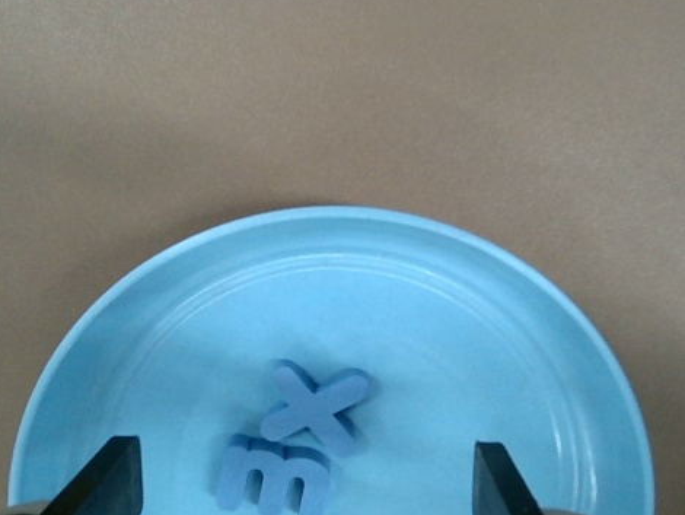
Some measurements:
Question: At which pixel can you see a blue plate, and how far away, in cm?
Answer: (486,336), 18 centimeters

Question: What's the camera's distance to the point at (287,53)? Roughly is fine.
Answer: I'd estimate 18 centimeters.

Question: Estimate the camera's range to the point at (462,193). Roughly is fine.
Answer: Roughly 18 centimeters.

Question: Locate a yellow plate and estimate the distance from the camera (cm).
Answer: I'd need a view that shows the yellow plate, and this one doesn't.

